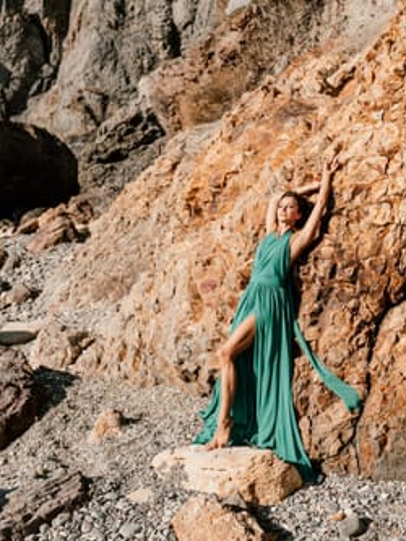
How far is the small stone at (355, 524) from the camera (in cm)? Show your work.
Opposite edges: (339, 525), (368, 525)
Physical span ≈ 27.6 cm
Span in pixels = 368 - 339 = 29 px
Focal length ≈ 760 px
Depth = focal length × physical span / span in pixels = 760 × 27.6 / 29 = 723.3 cm
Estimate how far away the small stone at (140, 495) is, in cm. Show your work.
Opposite edges: (127, 498), (154, 493)
Physical span ≈ 28.7 cm
Span in pixels = √((154 - 127)² + (498 - 493)²) = 27 px
Depth = focal length × physical span / span in pixels = 760 × 28.7 / 27 = 807.9 cm
